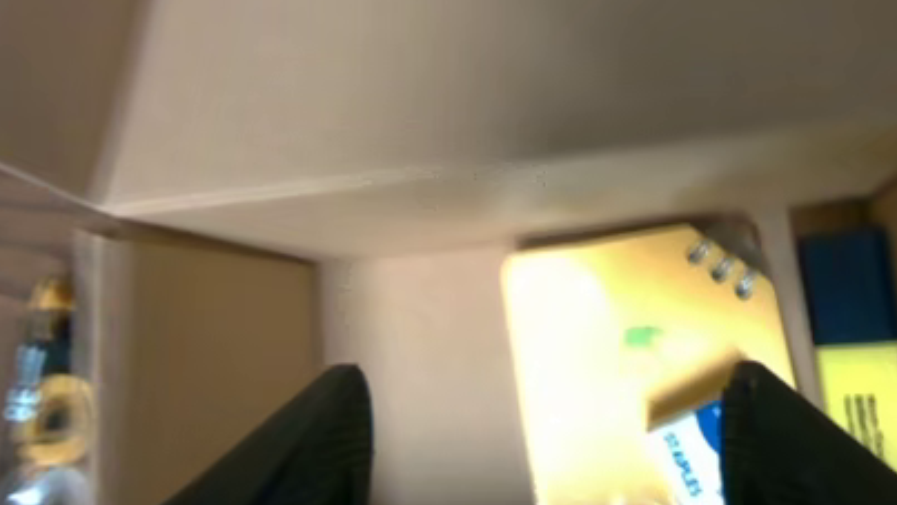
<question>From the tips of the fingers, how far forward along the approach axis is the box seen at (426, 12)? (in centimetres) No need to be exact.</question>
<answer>9cm.</answer>
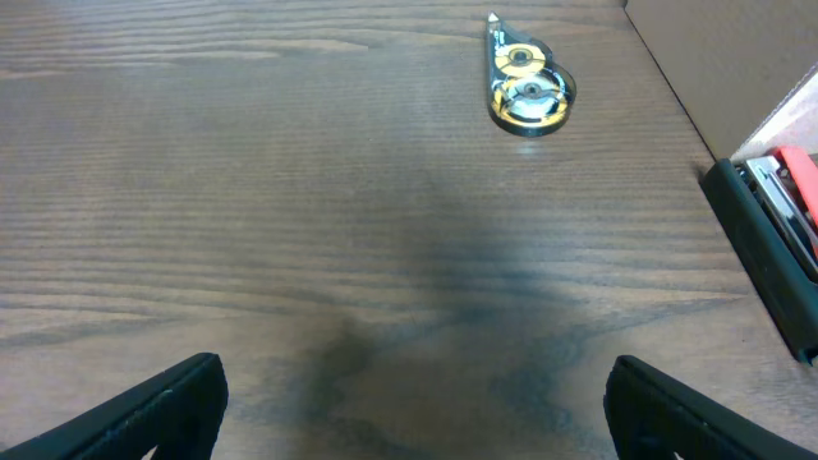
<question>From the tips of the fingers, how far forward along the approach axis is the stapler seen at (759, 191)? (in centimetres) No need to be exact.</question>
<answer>10cm.</answer>
